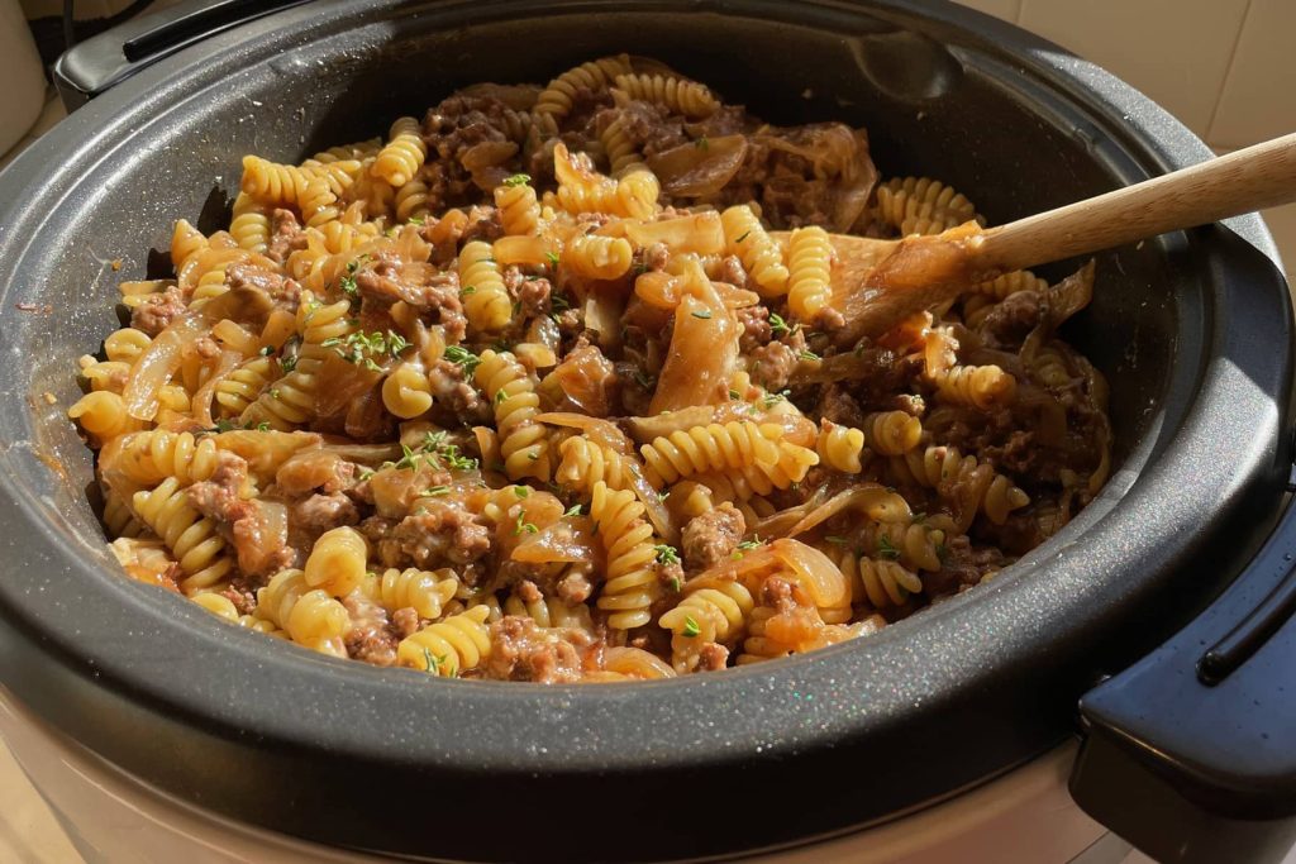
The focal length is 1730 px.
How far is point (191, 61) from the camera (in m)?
0.472
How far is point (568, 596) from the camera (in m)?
0.389
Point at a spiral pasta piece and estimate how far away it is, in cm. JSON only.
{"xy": [625, 557], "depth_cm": 38.7}
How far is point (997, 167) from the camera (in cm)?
48.3
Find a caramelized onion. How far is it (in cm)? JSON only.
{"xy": [699, 354], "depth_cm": 42.1}
